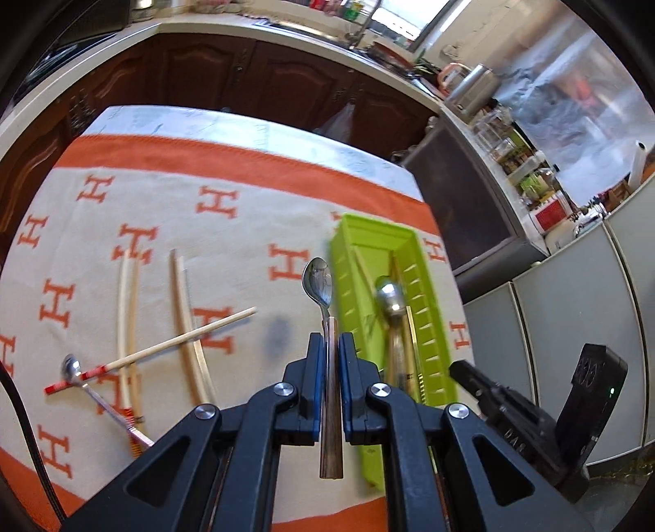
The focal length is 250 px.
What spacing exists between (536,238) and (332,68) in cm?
84.2

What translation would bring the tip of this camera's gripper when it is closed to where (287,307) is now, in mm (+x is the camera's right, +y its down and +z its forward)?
(-38, -5, 118)

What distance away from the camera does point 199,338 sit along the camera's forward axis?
198mm

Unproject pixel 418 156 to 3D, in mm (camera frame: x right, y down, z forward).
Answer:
(375, -495, 891)

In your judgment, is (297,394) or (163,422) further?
(163,422)

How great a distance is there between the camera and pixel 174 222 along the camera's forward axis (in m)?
0.231

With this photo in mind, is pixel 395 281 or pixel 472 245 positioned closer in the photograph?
pixel 395 281

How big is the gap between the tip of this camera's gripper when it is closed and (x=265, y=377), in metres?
0.110

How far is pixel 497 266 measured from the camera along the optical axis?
59.9cm

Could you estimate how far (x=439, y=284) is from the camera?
0.370 metres

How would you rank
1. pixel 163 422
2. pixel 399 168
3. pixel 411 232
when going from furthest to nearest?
pixel 399 168, pixel 411 232, pixel 163 422

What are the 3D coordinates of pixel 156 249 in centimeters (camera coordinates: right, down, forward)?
(-17.0, -2.8, 21.0)

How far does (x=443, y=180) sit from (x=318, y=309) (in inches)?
30.08

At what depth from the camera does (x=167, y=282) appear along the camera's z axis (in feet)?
0.670

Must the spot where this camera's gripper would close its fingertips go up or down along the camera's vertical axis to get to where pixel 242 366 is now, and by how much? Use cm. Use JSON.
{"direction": "down", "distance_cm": 4.3}

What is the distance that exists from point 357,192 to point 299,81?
614 mm

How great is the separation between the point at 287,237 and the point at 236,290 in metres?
0.089

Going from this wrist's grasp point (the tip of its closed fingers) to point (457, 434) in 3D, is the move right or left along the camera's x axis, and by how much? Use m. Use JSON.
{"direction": "right", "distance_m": 0.038}

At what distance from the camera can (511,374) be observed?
1.619ft

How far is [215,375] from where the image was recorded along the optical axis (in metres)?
0.190

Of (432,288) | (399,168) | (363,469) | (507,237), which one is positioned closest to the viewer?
(363,469)

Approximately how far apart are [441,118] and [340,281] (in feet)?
2.960

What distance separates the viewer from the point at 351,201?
0.364 m

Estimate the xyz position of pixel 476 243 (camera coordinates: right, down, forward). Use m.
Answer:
(0.447, -0.103, 0.649)

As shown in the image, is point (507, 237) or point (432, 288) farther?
point (507, 237)

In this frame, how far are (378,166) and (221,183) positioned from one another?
0.314m

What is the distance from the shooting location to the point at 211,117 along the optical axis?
331mm
